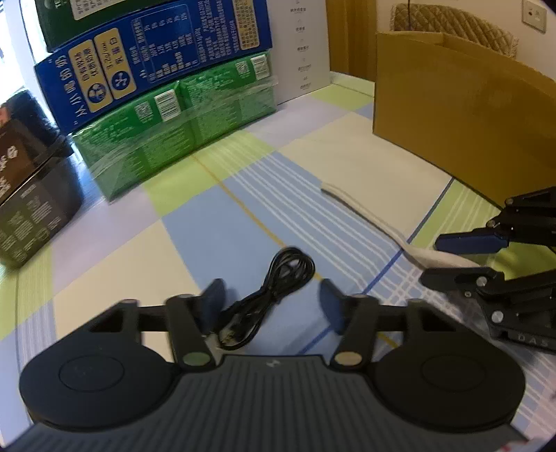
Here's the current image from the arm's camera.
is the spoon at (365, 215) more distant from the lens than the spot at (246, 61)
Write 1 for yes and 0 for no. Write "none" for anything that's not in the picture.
0
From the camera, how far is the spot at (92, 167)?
Roughly 22.4 cm from the viewpoint.
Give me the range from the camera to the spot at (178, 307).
About 9.1 cm.
